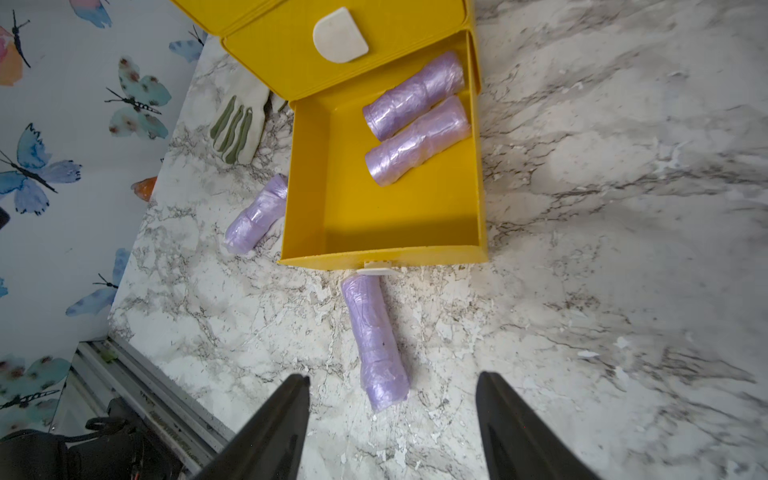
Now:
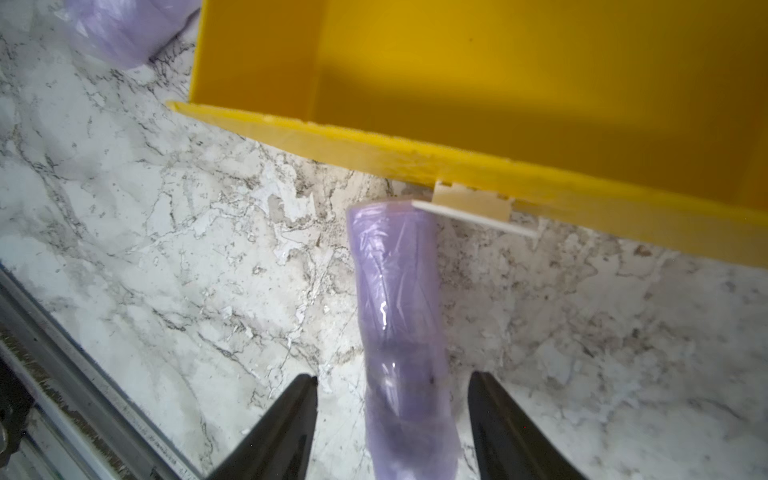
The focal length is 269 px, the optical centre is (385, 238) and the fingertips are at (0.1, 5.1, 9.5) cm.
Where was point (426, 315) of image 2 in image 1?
[375, 316]
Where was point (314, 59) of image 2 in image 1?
[322, 228]
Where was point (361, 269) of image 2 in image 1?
[348, 306]
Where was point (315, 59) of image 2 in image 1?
[323, 228]
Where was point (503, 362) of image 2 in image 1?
[424, 338]
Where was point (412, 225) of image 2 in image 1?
[364, 281]
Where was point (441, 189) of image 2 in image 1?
[366, 264]
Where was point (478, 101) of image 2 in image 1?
[383, 227]
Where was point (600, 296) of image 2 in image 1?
[452, 292]
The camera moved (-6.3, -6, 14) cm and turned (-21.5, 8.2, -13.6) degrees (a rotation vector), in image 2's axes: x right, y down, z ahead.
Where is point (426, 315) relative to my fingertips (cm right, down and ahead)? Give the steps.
Match in image 1: (375, 316)
Lens distortion: small
With the camera's turn undone = (375, 316) rotated by (21.5, -8.2, 13.6) degrees = (331, 205)
Parallax in y = 205 - 315 = -110 px
Pixels from centre = 205 - 238 = -33 px
Depth = (focal length × move down - pixels from centre × move ahead) / parallax = (269 × (-6) - (-33) × 14) / (-110) = (-1614 - (-462)) / (-110) = -1152 / (-110) = 10.5 cm
Right of the camera ≈ 1.6 cm
Down from the camera ≈ 2.8 cm
Offset = (right, down, depth) - fingertips = (1.6, 2.8, 10.5) - (0.1, 5.1, 9.5) = (1.5, -2.3, 1.0) cm
If I closed now, would that point be between the fingertips? no
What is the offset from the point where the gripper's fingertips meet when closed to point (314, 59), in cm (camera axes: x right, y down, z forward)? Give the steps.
Match in image 1: (322, 228)
Lens distortion: small, but non-square pixels can throw off triangulation
Depth by eye ≈ 12.7 cm
Right of the camera ≈ -3.4 cm
Down from the camera ≈ -7.9 cm
Offset = (right, down, depth) - fingertips = (-3.4, -7.9, 12.7) - (0.1, 5.1, 9.5) = (-3.5, -13.0, 3.2) cm
If I closed now, would that point be between the fingertips? no
